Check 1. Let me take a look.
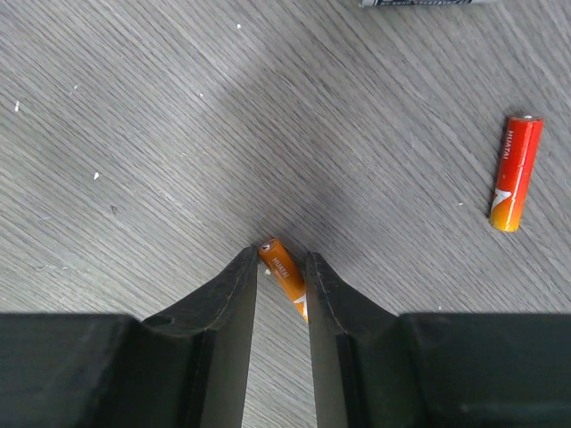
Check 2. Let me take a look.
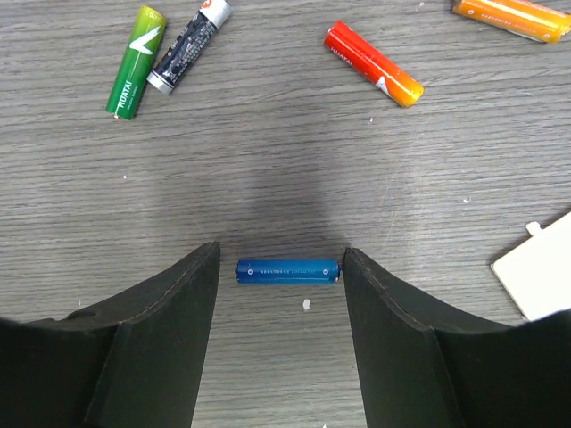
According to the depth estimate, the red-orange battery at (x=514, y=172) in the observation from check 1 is 4.9in from the camera.
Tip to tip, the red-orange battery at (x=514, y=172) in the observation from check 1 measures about 1.7in.
